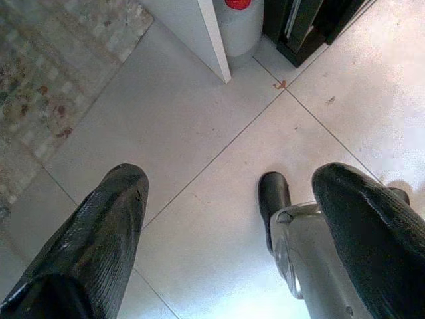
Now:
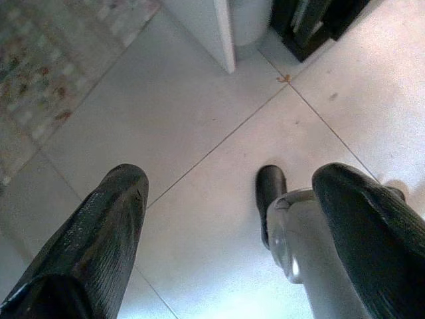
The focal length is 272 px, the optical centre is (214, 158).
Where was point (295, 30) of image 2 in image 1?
[288, 37]
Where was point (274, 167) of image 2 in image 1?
[276, 174]
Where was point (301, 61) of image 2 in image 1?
[296, 67]
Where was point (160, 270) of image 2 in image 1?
[167, 281]
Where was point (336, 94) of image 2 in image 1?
[333, 97]
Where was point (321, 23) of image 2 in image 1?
[312, 27]
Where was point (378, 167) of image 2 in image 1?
[379, 169]
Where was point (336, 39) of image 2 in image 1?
[330, 43]
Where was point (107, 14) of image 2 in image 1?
[102, 31]
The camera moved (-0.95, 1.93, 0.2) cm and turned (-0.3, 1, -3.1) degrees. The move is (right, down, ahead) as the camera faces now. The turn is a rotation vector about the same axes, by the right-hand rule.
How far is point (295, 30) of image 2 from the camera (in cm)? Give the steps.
Match in image 1: (288, 37)
Lens distortion: small
Corrected for the turn = (288, 37) rotated by (0.3, -1, 3.1) degrees = (290, 40)
Parallax in y = 40 − 30 = 10 px
Pixels from centre = 40 − 158 = -118 px
Depth = (focal length × move down − pixels from centre × move ahead) / parallax = (272 × 1.93 − (-118) × 0.2) / 10 = (524.96 − (-23.6)) / 10 = 548.56 / 10 = 54.9 cm
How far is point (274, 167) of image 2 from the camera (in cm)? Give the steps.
Match in image 1: (276, 174)
Lens distortion: small
Corrected for the turn = (276, 174) rotated by (0.3, -1, 3.1) degrees = (270, 176)
Parallax in y = 176 − 167 = 9 px, too small to triangulate
Estimated depth ≈ 61.9 cm
